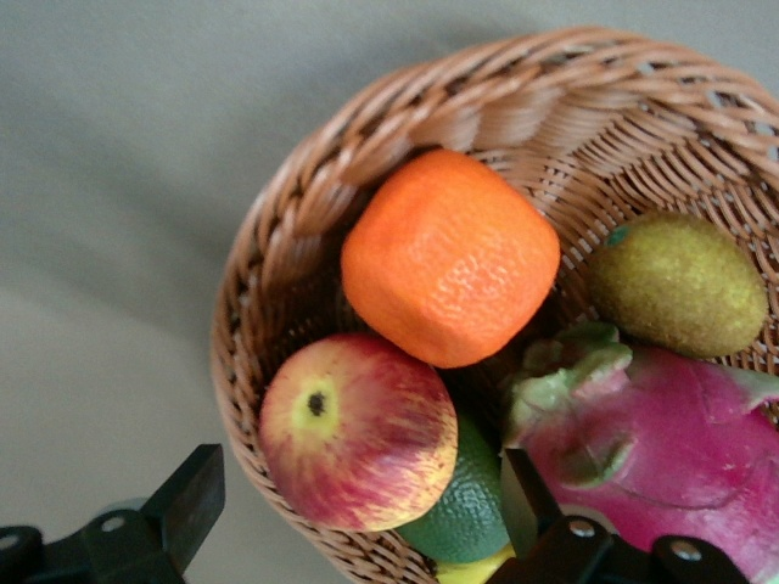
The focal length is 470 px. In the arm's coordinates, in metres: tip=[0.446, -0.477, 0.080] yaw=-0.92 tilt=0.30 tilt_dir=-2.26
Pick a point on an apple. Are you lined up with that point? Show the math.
Apple: pixel (358, 420)
Going straight down, the gripper lands at: (363, 475)
Error right in the image ≈ 0.000 m
Error up in the image ≈ 0.028 m
Image right, in the arm's axes = (cos(yaw), sin(yaw)) = (cos(-0.92), sin(-0.92)) = (0.606, -0.796)
Image up, in the arm's axes = (-sin(yaw), cos(yaw)) = (0.796, 0.606)
Move = error right · image right + error up · image up = 0.000 · (0.606, -0.796) + 0.028 · (0.796, 0.606) = (0.022, 0.017) m
Goal = tip + move = (0.446, -0.477) + (0.022, 0.017) = (0.468, -0.460) m
Length of the move = √(0.022² + 0.017²) = 0.028 m
Lined up (within 0.02 m)? 0.028 ≥ 0.02, so no
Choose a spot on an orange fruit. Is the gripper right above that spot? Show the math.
Orange fruit: pixel (450, 256)
Going straight down, the gripper lands at: (363, 475)
Error right in the image ≈ 0.030 m
Error up in the image ≈ 0.076 m
Image right, in the arm's axes = (cos(yaw), sin(yaw)) = (cos(-0.92), sin(-0.92)) = (0.606, -0.796)
Image up, in the arm's axes = (-sin(yaw), cos(yaw)) = (0.796, 0.606)
Move = error right · image right + error up · image up = 0.030 · (0.606, -0.796) + 0.076 · (0.796, 0.606) = (0.079, 0.022) m
Goal = tip + move = (0.446, -0.477) + (0.079, 0.022) = (0.525, -0.455) m
Length of the move = √(0.079² + 0.022²) = 0.082 m
Lined up (within 0.02 m)? 0.082 ≥ 0.02, so no
